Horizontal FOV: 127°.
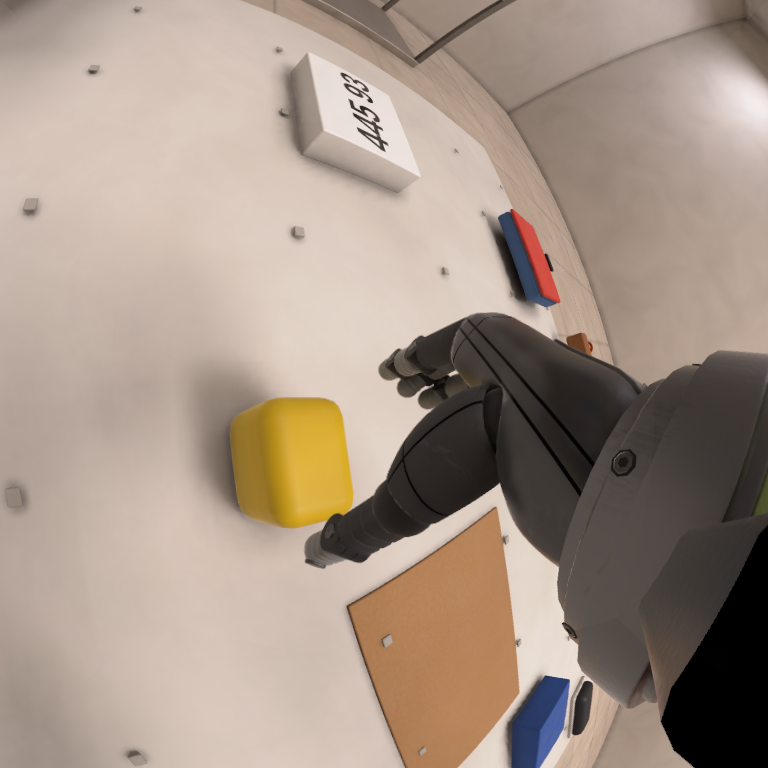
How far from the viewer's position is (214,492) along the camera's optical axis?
0.716ft

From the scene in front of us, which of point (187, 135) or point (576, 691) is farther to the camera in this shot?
point (576, 691)

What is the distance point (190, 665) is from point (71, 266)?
30.0 cm

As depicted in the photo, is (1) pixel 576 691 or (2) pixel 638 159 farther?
(2) pixel 638 159

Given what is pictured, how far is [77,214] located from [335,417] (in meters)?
0.26

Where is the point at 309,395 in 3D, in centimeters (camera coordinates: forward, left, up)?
(29.6, 6.5, -1.0)

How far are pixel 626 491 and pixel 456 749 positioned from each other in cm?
57.5

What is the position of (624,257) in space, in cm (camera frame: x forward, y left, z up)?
(178.7, -158.4, 83.3)

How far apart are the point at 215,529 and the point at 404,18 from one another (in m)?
2.51

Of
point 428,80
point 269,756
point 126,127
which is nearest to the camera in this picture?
point 269,756

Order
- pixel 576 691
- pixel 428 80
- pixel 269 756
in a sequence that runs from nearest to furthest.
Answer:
pixel 269 756 < pixel 576 691 < pixel 428 80

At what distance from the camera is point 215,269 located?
0.837 feet

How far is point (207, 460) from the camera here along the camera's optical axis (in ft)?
0.72

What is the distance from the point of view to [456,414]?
78 mm

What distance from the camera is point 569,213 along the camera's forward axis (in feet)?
6.59

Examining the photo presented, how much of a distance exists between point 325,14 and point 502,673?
5.185 ft

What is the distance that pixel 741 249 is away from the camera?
1183mm

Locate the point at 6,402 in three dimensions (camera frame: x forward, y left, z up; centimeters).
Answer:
(12.4, 23.9, -1.2)

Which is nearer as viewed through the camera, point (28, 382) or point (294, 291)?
point (28, 382)

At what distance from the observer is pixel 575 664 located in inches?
25.13

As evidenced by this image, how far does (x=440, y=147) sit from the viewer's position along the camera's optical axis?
678mm

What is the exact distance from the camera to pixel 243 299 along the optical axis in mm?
269

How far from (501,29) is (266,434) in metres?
2.75
